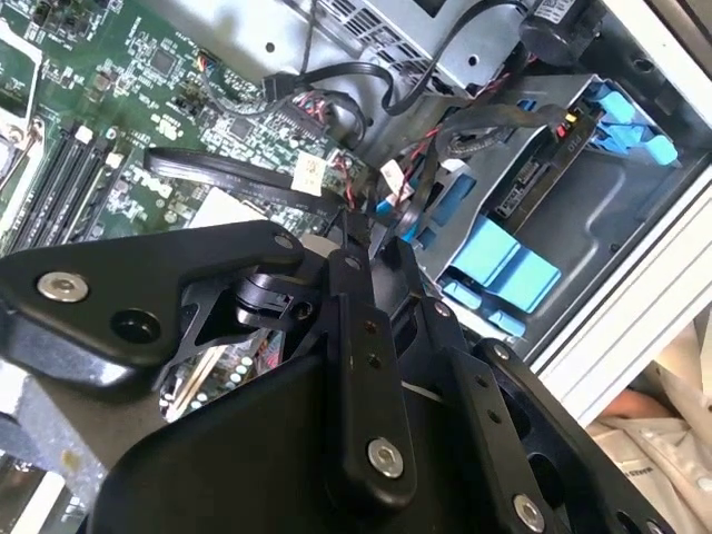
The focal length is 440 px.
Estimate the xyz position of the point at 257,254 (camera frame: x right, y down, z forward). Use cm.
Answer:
(-2.2, -0.3, 10.0)

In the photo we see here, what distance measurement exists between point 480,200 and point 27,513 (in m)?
0.33

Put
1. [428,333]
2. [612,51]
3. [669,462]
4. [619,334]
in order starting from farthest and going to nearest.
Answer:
[669,462]
[619,334]
[612,51]
[428,333]

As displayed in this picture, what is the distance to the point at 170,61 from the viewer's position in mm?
269

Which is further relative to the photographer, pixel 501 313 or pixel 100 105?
pixel 100 105

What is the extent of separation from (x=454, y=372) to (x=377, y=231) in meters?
0.07

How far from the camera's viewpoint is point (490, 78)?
0.748 feet

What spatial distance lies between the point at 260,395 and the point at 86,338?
0.03 metres

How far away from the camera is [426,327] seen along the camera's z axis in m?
0.11

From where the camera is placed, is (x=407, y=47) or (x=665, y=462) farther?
(x=665, y=462)

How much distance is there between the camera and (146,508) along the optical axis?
51mm

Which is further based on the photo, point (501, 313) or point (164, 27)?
point (164, 27)

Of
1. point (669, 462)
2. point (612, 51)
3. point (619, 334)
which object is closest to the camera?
point (612, 51)

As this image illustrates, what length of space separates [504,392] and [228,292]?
2.79 inches

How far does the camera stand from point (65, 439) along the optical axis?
0.06 m

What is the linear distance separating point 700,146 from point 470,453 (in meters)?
0.20

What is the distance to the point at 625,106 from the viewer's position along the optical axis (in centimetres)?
18.0

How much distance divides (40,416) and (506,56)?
0.794 ft

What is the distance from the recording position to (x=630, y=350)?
18.08 inches

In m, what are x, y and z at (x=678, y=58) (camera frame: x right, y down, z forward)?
(0.125, -0.080, 0.168)

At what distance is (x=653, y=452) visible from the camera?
60.1 cm

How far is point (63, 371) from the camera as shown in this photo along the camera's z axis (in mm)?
63

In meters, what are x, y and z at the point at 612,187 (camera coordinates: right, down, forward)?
(0.140, -0.043, 0.238)
